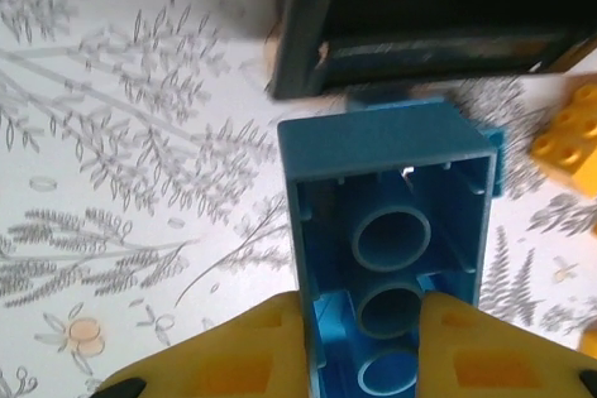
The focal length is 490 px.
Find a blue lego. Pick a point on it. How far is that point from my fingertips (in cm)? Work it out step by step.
Where the fingertips would meet: pixel (361, 319), depth ≈ 9.4 cm
Blue lego: pixel (391, 183), depth ≈ 8.1 cm
Forward = object depth - fingertip depth = 8.1 - 9.4 = -1.3 cm
Right of the fingertips ≈ 0.5 cm
Down from the fingertips ≈ -2.7 cm
Distance = √(forward² + right² + down²) = √((-1.3)² + 0.5² + (-2.7)²) = 3.0 cm
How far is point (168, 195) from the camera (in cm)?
18.7
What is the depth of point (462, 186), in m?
0.083
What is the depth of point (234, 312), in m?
0.210
